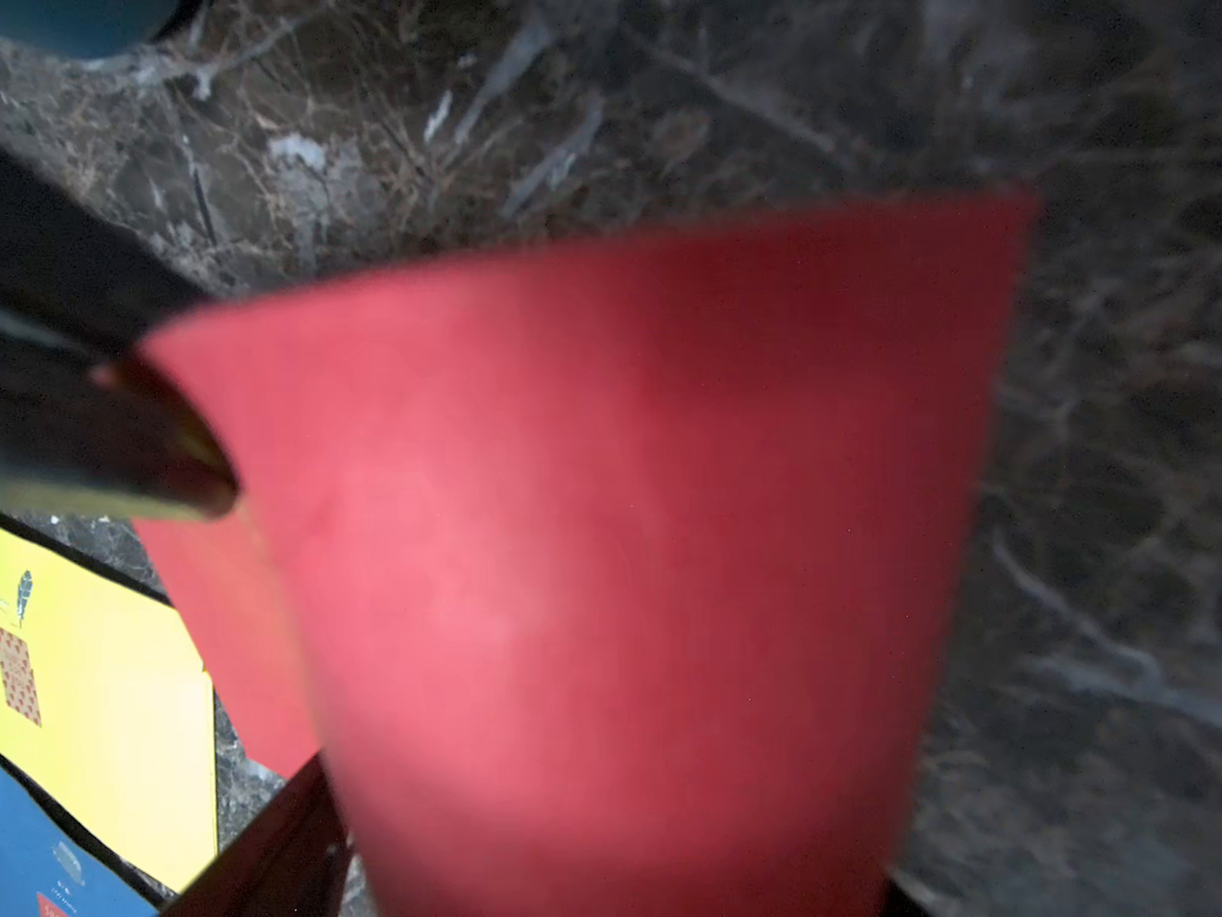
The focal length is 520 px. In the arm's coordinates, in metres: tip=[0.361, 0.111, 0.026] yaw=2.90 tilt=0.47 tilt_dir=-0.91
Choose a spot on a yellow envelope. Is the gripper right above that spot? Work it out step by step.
Yellow envelope: pixel (63, 663)
Going straight down, the gripper lands at: (566, 714)
Error right in the image ≈ -0.196 m
Error up in the image ≈ -0.033 m, after correcting for the viewing angle (in raw pixels, the point is above the landing spot)
Image right, in the arm's axes = (cos(yaw), sin(yaw)) = (cos(2.90), sin(2.90)) = (-0.971, 0.239)
Image up, in the arm's axes = (-sin(yaw), cos(yaw)) = (-0.239, -0.971)
Move = error right * image right + error up * image up = -0.196 * (-0.971, 0.239) + (-0.033) * (-0.239, -0.971) = (0.198, -0.015) m
Target = tip + move = (0.361, 0.111) + (0.198, -0.015) = (0.559, 0.096) m
Distance to move = sqrt(0.198^2 + (-0.015)^2) = 0.199 m
Lined up (within 0.02 m)? 0.199 >= 0.02, so no
